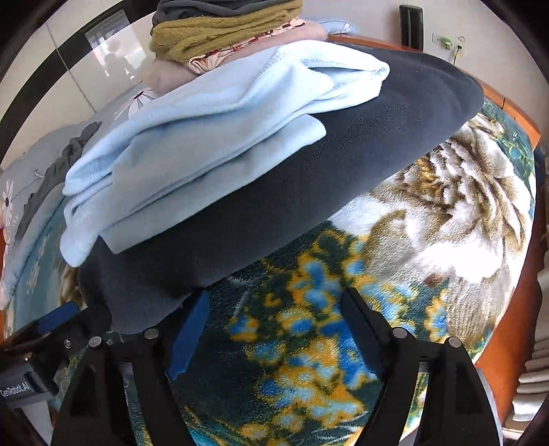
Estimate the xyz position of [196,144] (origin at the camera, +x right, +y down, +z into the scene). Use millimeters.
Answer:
(-26, -29, 61)

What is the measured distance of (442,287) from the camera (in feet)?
0.231

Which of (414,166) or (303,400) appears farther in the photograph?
(414,166)

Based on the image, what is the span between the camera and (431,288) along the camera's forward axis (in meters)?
0.072

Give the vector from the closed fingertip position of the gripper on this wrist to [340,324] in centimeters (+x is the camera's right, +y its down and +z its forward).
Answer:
(2.6, 0.1, -5.1)

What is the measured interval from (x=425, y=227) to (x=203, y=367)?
0.408 feet

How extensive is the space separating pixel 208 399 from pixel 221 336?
33mm

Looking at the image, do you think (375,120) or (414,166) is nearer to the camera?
(375,120)

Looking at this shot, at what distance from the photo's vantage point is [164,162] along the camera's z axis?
0.061 meters

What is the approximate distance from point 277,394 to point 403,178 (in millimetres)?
122

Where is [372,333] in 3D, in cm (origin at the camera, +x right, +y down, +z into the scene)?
(3.4, 3.5, 6.2)

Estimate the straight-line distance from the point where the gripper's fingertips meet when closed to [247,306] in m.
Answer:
0.043

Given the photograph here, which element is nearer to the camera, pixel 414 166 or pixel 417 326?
pixel 417 326

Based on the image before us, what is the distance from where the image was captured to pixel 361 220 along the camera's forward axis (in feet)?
0.308

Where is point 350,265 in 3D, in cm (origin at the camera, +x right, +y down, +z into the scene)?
(3.3, 1.4, 8.8)

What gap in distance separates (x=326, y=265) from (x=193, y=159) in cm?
6.8

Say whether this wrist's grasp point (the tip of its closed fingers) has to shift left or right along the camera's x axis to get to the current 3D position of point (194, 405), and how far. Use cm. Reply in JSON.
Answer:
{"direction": "left", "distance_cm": 3.9}

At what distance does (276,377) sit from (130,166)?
3.92 inches

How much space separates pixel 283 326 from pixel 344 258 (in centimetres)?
4.0

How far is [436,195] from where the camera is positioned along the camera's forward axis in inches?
3.48

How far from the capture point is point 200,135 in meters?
0.062

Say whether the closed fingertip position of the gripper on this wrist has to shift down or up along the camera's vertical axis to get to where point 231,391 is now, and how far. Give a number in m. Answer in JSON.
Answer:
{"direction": "down", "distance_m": 0.032}

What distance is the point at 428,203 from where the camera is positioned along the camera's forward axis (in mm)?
88

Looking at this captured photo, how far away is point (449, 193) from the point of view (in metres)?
0.087

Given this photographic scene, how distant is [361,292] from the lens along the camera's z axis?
0.082m
